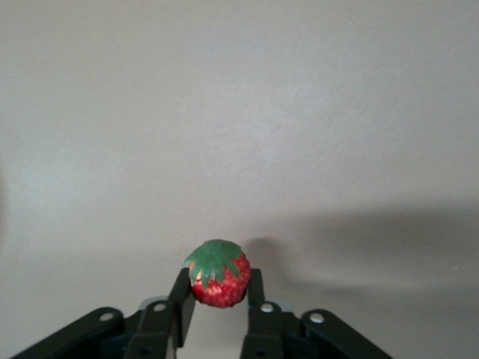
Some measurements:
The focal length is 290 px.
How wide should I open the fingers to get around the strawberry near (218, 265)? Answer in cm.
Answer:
Best guess: 2.9 cm.
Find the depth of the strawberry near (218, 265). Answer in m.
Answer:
The camera is 0.136 m from the strawberry near (218, 265).
